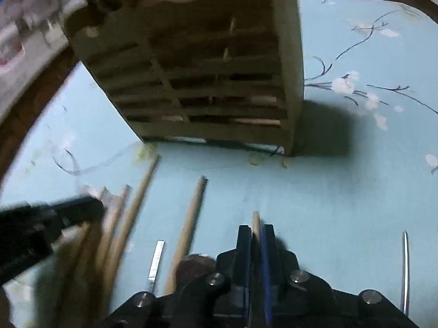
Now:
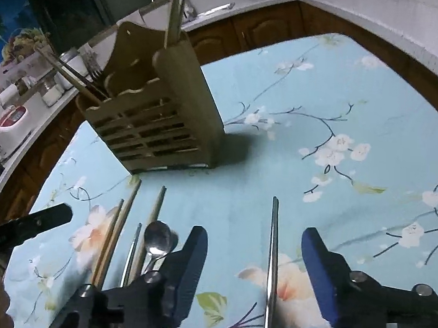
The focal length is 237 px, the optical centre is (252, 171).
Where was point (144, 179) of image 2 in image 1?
[165, 155]
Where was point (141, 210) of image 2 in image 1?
[164, 212]
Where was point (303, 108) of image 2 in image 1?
[411, 90]
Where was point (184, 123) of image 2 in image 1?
[270, 74]
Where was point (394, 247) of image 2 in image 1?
out of view
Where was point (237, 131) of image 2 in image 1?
[324, 100]
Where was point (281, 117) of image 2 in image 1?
[386, 94]
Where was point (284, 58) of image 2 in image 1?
[358, 16]
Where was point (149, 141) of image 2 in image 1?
[186, 97]
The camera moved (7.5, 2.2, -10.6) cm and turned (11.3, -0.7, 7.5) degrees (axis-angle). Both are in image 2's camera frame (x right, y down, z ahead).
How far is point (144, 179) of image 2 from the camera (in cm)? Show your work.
Same point in image 1: (165, 155)
Lens distortion: too large to triangulate
Estimated depth ~ 29.1 cm
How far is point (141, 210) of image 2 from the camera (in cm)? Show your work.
Same point in image 1: (164, 212)
Lens distortion: too large to triangulate
Estimated depth ~ 25.2 cm
